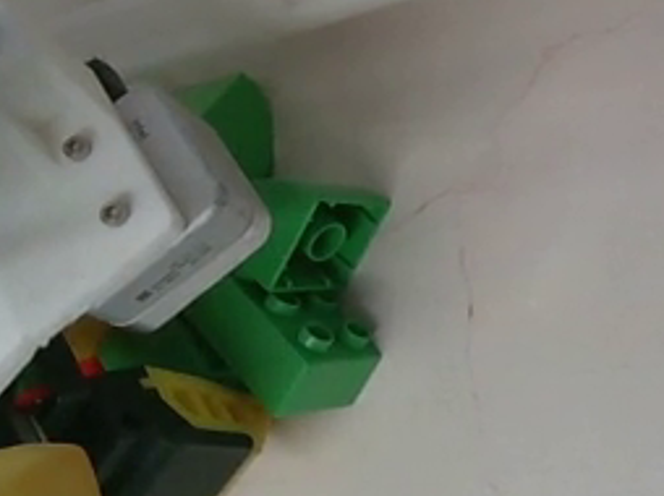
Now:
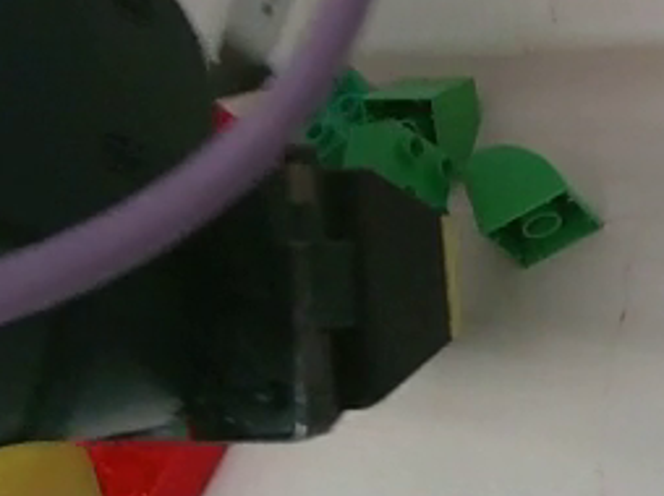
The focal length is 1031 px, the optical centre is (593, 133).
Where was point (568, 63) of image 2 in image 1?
[340, 24]
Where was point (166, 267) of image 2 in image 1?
out of view
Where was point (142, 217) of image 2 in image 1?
moved
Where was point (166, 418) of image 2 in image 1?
out of view
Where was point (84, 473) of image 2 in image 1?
on the gripper
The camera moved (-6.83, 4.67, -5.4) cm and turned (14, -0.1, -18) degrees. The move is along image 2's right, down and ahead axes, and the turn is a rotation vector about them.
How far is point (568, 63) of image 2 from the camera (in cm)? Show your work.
In image 1: (340, 24)
Lens distortion: small
Without the rotation = (340, 24) rotated by (-14, 0.1, 18) degrees = (350, 200)
Parallax in x = 350 - 568 = -218 px
Pixels from centre = 350 - 593 = -243 px
Depth = (focal length * move right - pixels from centre * move ahead) / parallax = (1031 * (-6.83) - (-243) * (-5.4)) / (-218) = (-7041.73 - 1312.2) / (-218) = -8353.93 / (-218) = 38.3 cm
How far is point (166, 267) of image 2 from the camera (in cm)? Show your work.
In image 1: out of view, so can't triangulate
Depth by eye: about 20.9 cm
